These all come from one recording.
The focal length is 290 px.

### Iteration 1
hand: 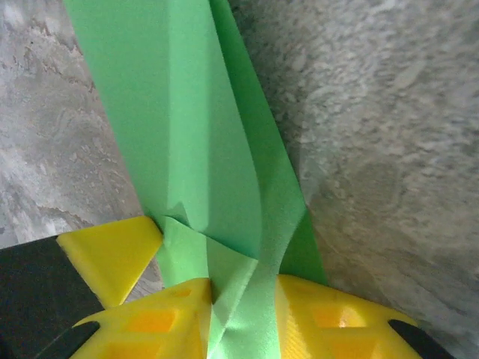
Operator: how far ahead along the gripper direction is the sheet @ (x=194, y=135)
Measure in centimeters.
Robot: 2.1 centimeters or so.

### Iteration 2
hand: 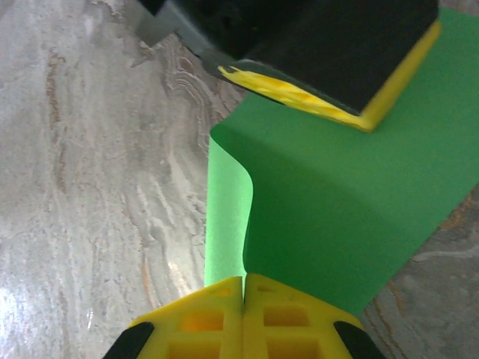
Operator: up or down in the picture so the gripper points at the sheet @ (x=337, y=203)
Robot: Looks like up.

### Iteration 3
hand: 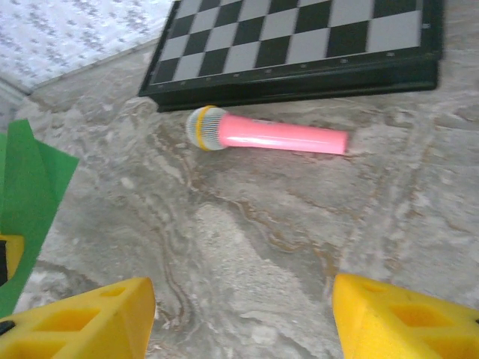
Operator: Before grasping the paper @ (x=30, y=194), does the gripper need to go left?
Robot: yes
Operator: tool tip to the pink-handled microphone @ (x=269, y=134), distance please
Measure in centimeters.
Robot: About 22.2 centimeters from the pink-handled microphone @ (x=269, y=134).
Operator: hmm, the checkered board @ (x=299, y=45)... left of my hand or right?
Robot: Right!
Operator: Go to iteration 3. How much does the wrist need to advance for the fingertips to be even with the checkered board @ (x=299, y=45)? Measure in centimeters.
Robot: Roughly 27.1 centimeters ahead of the tips.

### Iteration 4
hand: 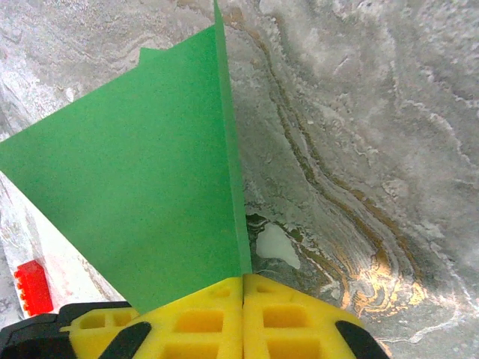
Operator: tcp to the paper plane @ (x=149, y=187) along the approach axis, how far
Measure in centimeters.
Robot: I'd say 1.6 centimeters.
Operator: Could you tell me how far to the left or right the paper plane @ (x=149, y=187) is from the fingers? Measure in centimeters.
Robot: Maybe 3.1 centimeters to the left.
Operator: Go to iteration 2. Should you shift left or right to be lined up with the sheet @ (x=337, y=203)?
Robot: Right, as far as I can tell.
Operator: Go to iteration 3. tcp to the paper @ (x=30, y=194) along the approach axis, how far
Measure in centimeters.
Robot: Something like 17.1 centimeters.
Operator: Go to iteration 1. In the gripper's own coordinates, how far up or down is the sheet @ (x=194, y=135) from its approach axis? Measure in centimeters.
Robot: Around 4.5 centimeters up, I think.
